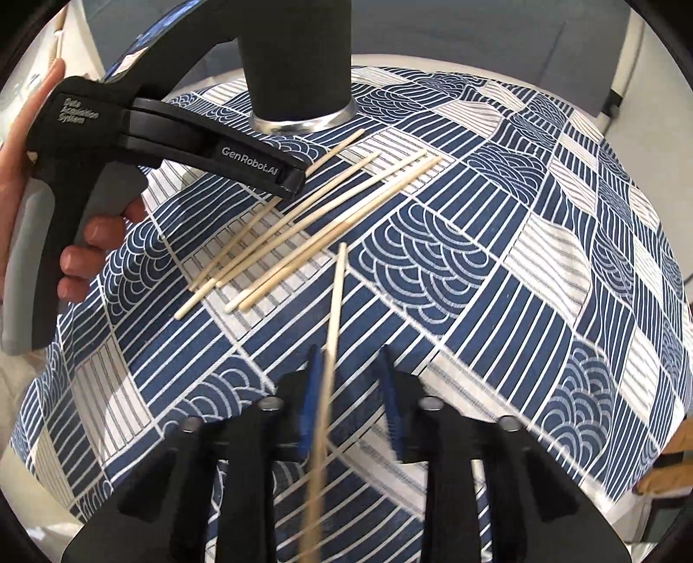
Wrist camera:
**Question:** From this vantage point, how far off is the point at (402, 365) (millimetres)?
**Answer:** 126 mm.

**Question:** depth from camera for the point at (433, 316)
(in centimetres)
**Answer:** 13.8 cm.

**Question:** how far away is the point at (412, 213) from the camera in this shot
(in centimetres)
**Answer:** 17.0 cm.

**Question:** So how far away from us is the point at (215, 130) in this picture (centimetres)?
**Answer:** 7.9 cm.

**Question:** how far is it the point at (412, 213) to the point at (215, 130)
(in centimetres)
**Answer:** 13.1 cm.

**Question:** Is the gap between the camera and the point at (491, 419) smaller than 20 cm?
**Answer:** Yep.

